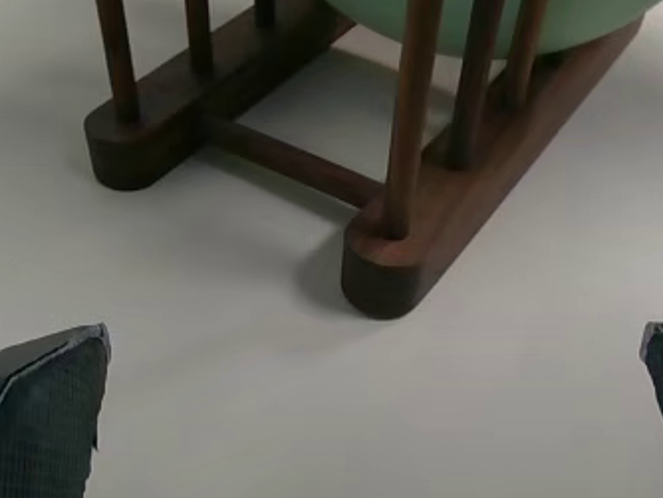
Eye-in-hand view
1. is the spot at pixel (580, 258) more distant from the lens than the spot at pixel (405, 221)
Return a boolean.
True
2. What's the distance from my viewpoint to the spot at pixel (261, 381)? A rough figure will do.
0.19 m.
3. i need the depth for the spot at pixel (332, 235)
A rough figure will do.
0.23 m.
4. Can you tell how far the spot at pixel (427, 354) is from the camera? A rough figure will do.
0.20 m.
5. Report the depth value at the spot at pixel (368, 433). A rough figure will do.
0.18 m.
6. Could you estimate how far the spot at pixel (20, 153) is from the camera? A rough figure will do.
0.26 m.
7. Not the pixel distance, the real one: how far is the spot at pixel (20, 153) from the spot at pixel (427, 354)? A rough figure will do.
0.15 m.
